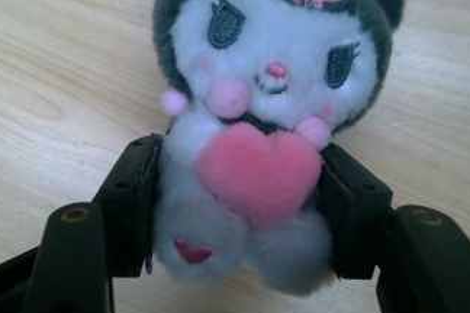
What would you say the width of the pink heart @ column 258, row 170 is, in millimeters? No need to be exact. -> 27 mm.
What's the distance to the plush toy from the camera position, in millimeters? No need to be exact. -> 73 mm.
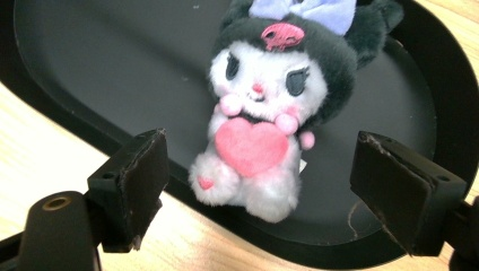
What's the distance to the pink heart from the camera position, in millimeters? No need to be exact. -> 106 mm.
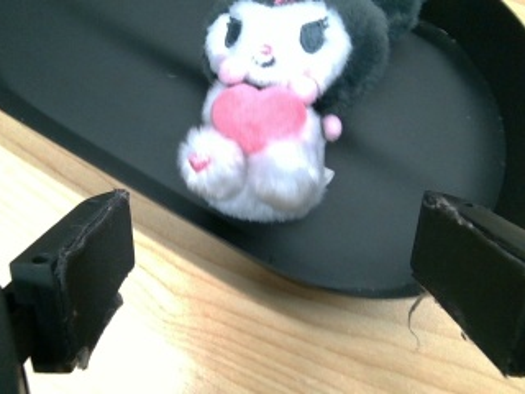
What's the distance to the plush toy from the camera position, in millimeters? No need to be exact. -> 127 mm.
